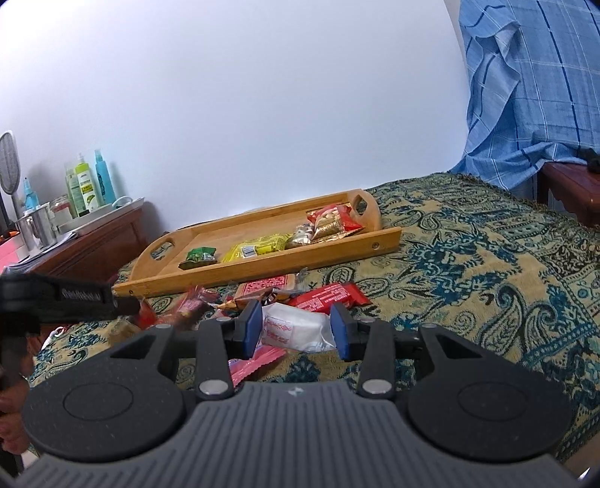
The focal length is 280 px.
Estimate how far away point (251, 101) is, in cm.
67.6
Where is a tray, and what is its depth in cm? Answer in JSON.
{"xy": [347, 248], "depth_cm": 29.7}
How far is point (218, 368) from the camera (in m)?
0.064
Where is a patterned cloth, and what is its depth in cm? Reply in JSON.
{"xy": [497, 268], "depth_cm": 21.9}
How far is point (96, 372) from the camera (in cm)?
5.1
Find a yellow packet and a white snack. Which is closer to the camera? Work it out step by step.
Yellow packet: pixel (265, 244), depth ~ 34.0 cm
White snack: pixel (290, 327), depth ~ 13.2 cm
Compare the depths: 13.2 < 34.0
Answer: white snack
